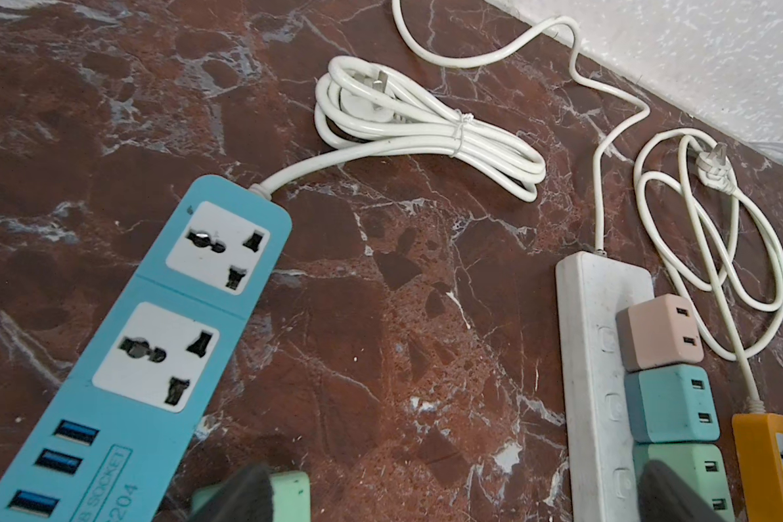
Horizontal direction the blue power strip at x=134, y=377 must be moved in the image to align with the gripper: right.
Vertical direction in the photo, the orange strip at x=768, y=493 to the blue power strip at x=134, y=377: up.
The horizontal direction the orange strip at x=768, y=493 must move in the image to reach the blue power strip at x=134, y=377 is left.
